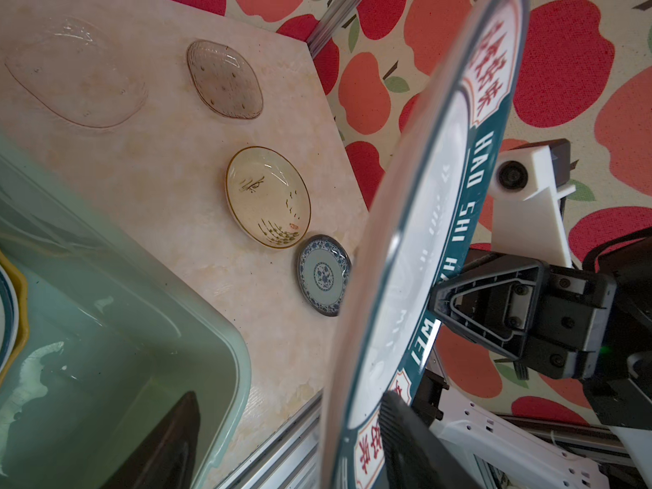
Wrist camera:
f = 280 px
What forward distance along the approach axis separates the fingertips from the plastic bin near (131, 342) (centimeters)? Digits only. 19.2
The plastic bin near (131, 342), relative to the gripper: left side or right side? left
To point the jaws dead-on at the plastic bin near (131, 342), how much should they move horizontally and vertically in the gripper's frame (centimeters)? 18.8 to the left; 16.0 down
